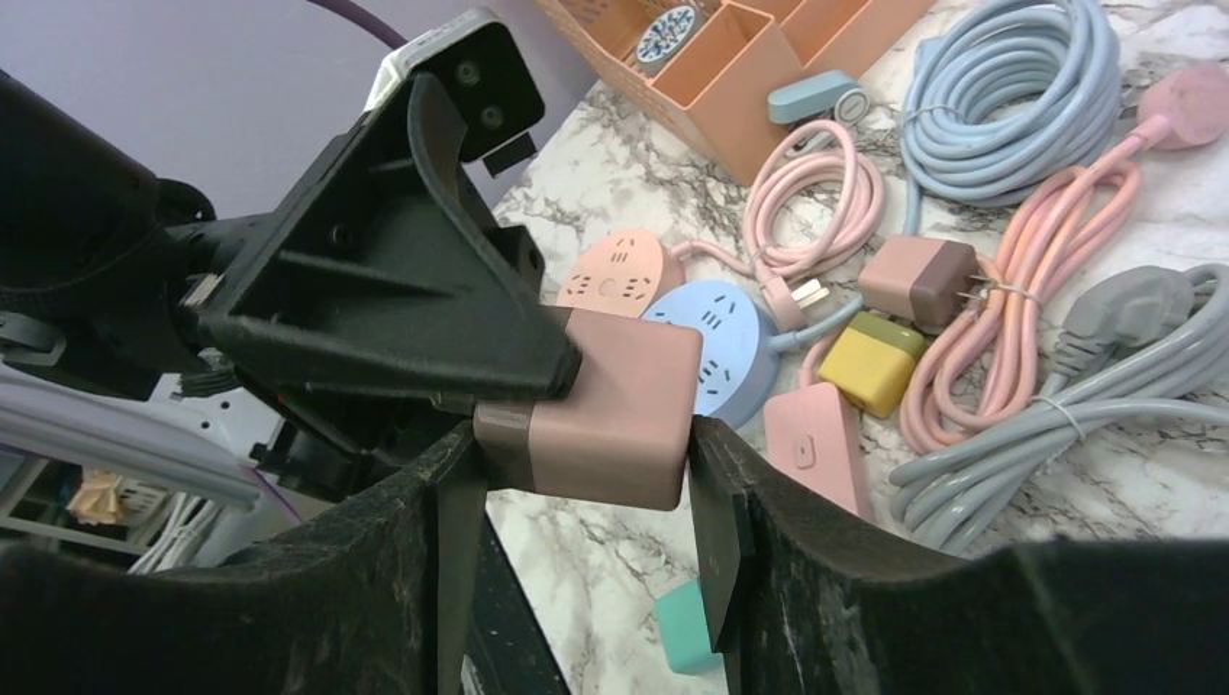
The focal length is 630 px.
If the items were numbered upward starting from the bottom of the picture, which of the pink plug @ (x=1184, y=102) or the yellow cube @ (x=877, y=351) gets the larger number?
the pink plug
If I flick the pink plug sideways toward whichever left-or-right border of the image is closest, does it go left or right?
right
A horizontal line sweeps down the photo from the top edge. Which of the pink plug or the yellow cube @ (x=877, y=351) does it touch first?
the pink plug
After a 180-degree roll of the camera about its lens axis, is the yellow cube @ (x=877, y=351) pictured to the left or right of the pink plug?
right
